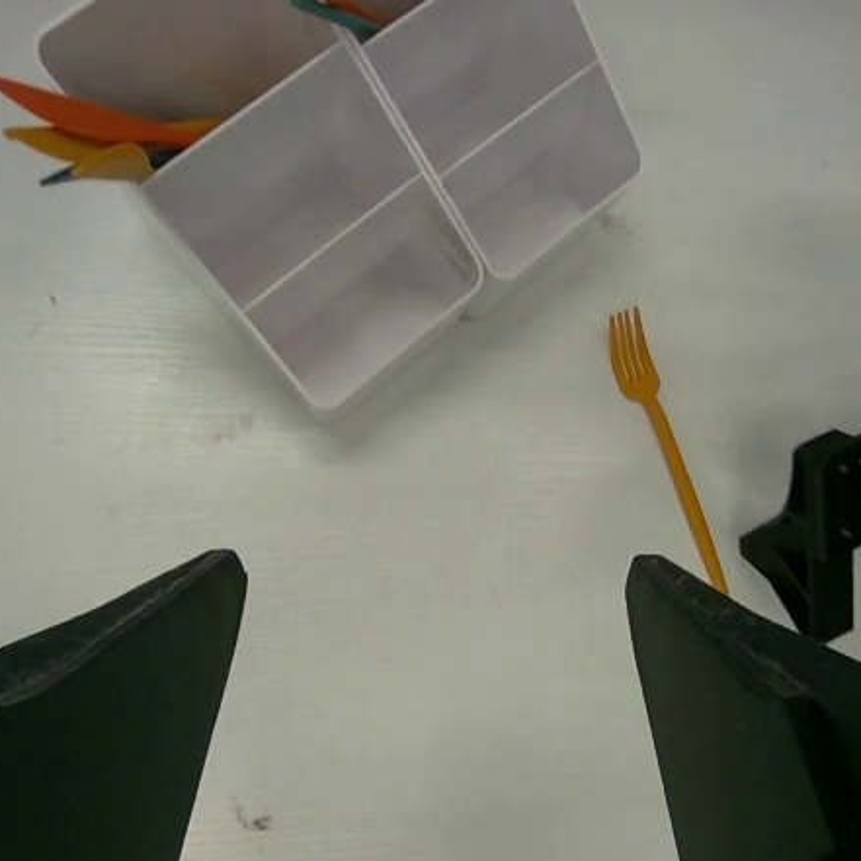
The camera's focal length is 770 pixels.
Q1. How far is the thin orange utensil near 637,375 from where the fingertips are?
A1. Around 0.287 m to the thin orange utensil near 637,375.

Q2. If you want to line up with the orange-red utensil near 94,122, is it a left or a right move?
A2. Left!

